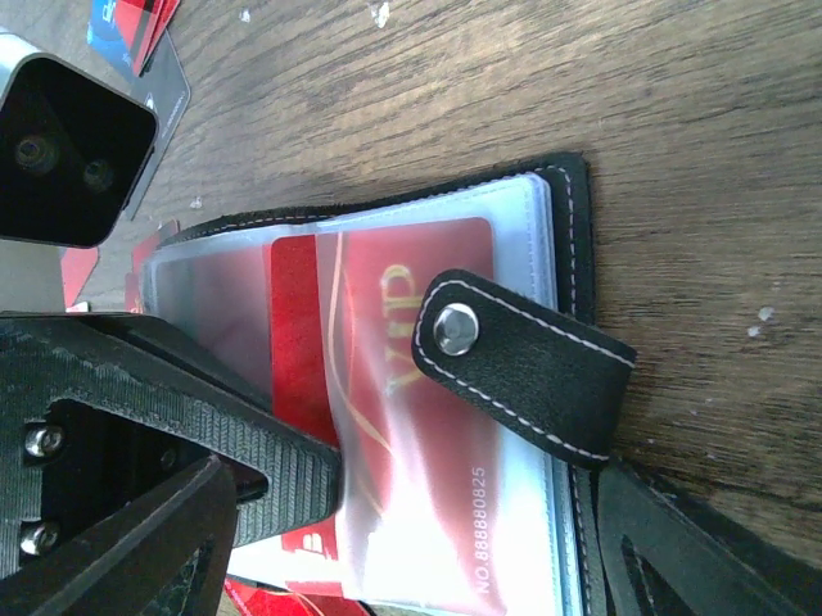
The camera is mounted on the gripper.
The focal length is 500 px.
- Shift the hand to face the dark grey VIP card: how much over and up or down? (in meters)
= left 0.120 / up 0.066
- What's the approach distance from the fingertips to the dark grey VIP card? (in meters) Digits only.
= 0.181
